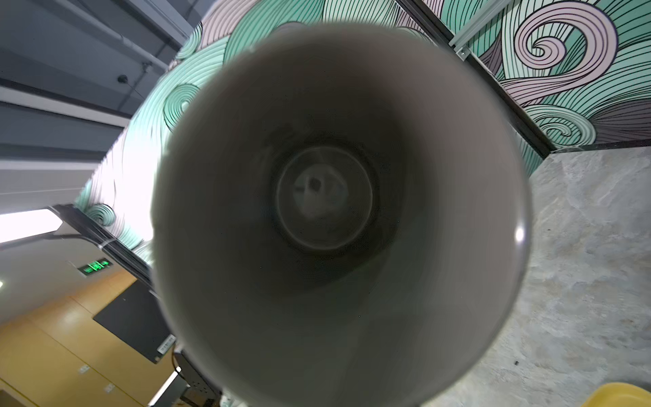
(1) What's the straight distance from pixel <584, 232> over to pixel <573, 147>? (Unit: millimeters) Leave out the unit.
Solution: 298
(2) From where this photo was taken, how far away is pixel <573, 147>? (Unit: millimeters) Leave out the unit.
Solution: 596
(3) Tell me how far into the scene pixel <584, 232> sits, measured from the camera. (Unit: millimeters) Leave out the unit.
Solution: 426
